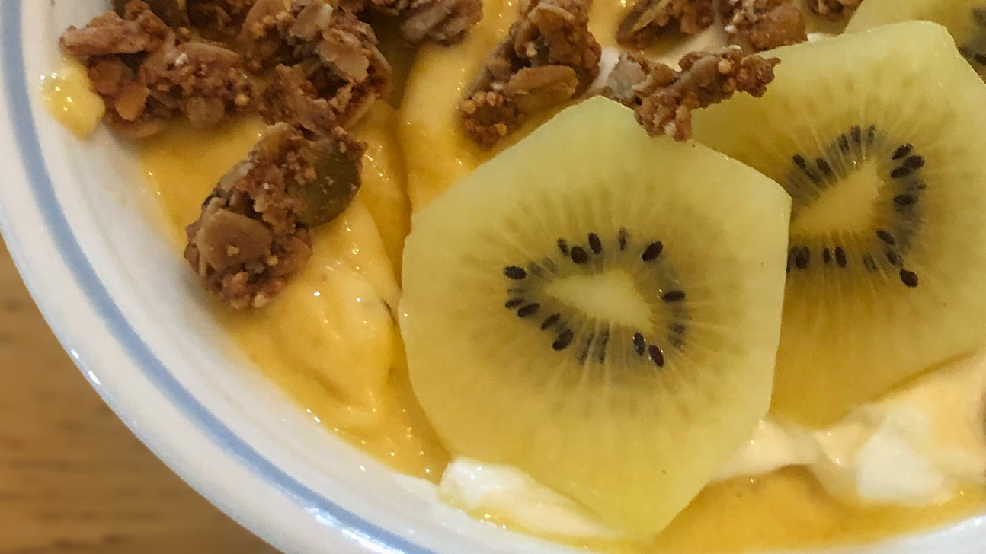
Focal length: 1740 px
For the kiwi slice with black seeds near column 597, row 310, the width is 4.2 cm.
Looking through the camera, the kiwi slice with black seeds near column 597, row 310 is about 17.7 cm away.
